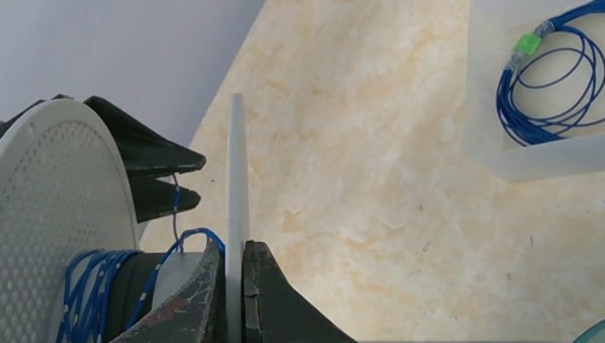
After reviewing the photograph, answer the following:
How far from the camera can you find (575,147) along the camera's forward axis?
36.1cm

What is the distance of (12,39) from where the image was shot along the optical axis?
0.718 metres

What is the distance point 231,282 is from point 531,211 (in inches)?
14.32

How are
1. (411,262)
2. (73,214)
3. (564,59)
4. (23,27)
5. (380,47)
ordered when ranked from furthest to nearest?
(23,27) → (380,47) → (411,262) → (564,59) → (73,214)

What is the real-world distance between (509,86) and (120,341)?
437 mm

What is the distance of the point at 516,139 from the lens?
0.436 meters

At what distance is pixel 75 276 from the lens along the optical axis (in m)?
0.185

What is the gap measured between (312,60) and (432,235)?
31.6 cm

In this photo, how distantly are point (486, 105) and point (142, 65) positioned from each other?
0.576 meters

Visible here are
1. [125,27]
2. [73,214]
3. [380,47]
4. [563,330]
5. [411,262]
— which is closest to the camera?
[73,214]

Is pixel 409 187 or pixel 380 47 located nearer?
pixel 409 187

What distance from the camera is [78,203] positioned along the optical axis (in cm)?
19.4

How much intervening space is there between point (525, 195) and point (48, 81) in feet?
2.214

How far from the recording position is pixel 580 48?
0.426 meters

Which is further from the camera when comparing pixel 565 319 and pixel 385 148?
pixel 385 148

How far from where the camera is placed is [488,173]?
0.454 metres

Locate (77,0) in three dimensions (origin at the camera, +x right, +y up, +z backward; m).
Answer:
(-0.334, 0.253, -0.744)

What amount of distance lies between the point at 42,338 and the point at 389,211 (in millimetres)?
392

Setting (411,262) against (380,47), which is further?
(380,47)

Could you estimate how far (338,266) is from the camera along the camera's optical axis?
21.26 inches

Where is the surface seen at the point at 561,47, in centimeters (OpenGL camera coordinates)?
(20.7, 10.0, -43.7)

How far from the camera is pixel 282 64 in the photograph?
2.448 ft

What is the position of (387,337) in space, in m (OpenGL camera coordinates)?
(0.075, -0.148, -0.470)
